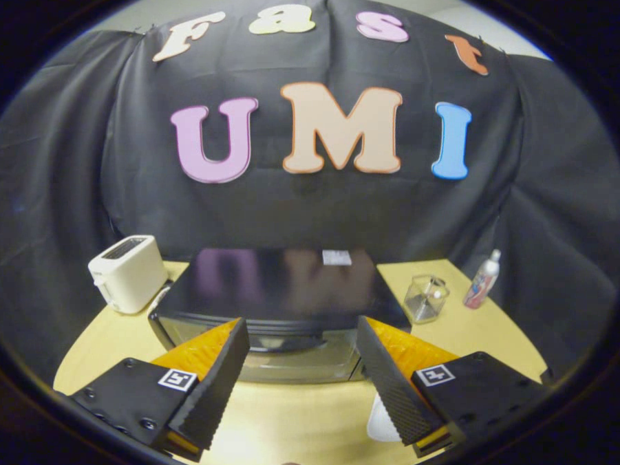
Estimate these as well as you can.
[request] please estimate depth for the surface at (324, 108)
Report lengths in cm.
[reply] 55.0
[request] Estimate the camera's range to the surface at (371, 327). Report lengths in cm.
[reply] 12.3
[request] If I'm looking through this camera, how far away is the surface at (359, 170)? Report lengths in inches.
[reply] 25.1
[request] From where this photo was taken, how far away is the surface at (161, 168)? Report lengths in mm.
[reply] 624
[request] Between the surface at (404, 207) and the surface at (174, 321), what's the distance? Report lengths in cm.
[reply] 70.7
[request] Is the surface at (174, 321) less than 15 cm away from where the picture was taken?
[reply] Nope
